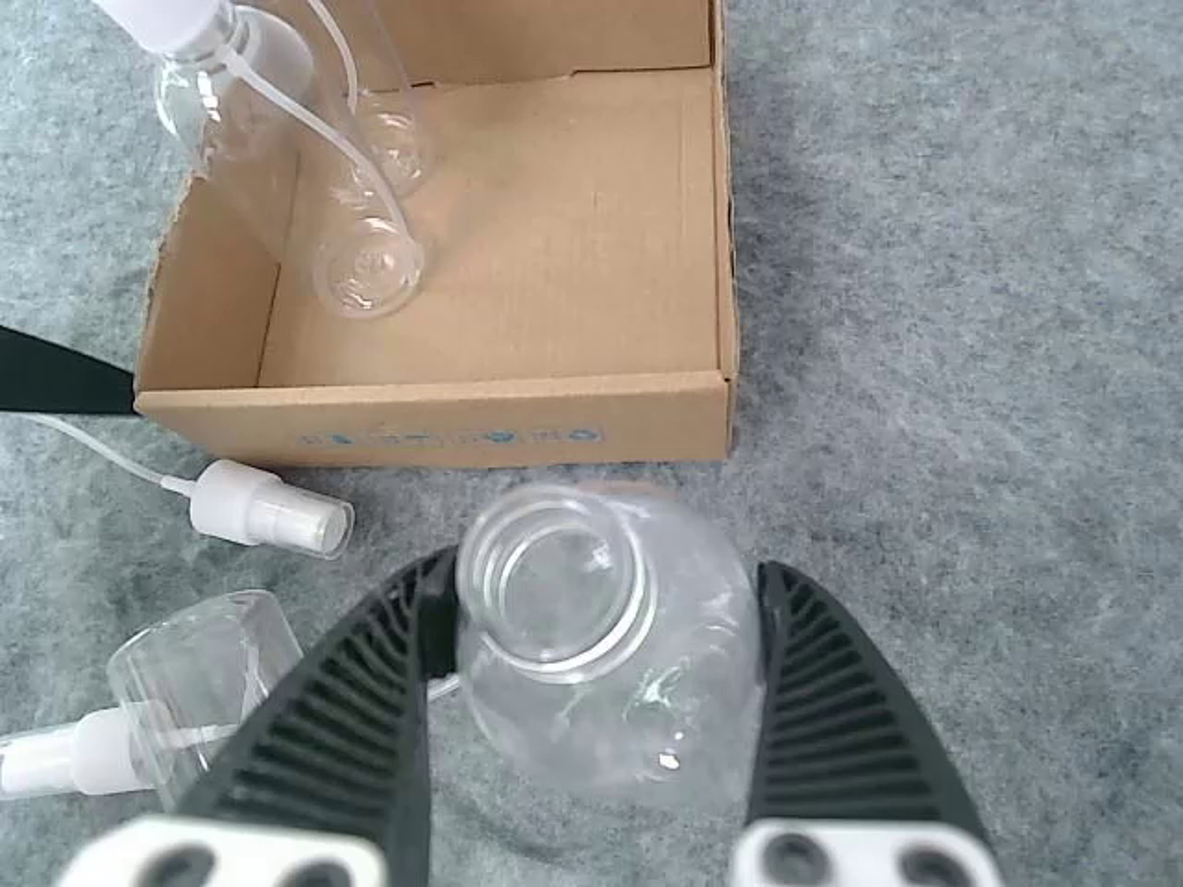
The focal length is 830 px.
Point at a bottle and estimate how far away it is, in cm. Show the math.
Pixel: (610, 645)
Endpoints: (459, 646), (760, 646)
Apparent span = 760 - 459 = 301 px
Real span ≈ 4.7 cm
Depth = focal length × real span / apparent span = 830 × 4.7 / 301 = 13.0 cm
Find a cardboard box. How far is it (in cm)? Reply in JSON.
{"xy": [564, 333], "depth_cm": 34.4}
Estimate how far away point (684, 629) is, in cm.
12.8
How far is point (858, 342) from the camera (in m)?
0.33
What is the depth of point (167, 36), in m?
0.23
